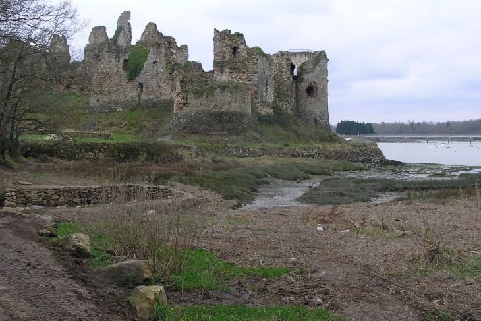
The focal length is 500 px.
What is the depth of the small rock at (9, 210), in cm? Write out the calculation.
Endpoints: (0, 209), (15, 211)
Actual span: about 40.9 cm
Span in the image = sqrt((15 - 0)^2 + (211 - 209)^2) = 15 px
Depth = focal length * actual span / span in the image = 500 * 40.9 / 15 = 1363.3 cm
